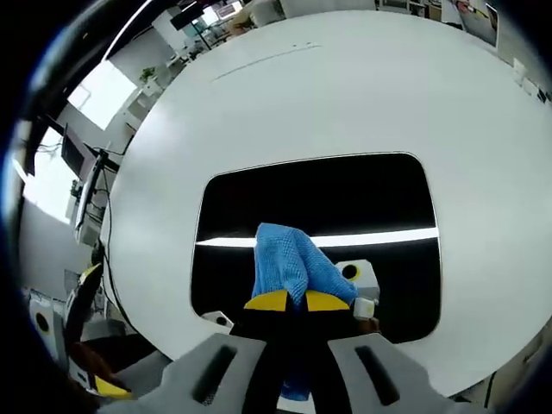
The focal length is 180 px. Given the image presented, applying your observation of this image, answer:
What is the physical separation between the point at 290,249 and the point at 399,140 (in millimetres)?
146

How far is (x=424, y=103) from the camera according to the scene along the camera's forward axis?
0.477 feet

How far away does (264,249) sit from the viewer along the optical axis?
0.399ft

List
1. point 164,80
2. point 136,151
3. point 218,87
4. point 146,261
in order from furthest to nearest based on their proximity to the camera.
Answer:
point 164,80
point 136,151
point 218,87
point 146,261

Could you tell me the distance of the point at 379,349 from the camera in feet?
0.157

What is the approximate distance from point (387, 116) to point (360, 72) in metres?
0.105

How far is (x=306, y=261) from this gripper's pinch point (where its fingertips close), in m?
0.028

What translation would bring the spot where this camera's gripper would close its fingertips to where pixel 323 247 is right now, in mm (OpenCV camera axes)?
(17, -27, 5)

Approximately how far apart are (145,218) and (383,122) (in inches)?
14.32

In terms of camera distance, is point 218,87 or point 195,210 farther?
point 218,87

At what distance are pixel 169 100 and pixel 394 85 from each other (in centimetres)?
61.6

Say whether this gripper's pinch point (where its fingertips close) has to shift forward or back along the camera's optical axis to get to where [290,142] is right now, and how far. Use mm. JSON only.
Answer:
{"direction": "forward", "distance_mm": 53}

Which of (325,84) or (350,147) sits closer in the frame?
(350,147)

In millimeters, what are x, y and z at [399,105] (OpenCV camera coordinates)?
(133, -122, 155)

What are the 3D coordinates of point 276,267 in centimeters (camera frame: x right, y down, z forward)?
(-0.6, 3.7, 11.2)

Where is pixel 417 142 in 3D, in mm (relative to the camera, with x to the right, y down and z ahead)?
(129, -66, 136)

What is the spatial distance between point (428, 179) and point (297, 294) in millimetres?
141

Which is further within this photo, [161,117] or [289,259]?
[161,117]

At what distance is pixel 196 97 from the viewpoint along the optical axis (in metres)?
0.324

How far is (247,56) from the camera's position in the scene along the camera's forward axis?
1.097 ft

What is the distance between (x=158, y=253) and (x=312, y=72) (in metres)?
0.351

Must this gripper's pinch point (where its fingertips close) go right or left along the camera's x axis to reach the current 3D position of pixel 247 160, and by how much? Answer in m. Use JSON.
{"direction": "left", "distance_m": 0.054}

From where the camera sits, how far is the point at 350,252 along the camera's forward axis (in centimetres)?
12.5

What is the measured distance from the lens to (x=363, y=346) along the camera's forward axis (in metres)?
0.053

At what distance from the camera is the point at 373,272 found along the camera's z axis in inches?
4.49

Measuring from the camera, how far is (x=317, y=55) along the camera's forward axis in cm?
24.0

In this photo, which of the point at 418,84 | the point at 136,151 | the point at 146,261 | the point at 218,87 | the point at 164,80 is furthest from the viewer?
the point at 164,80
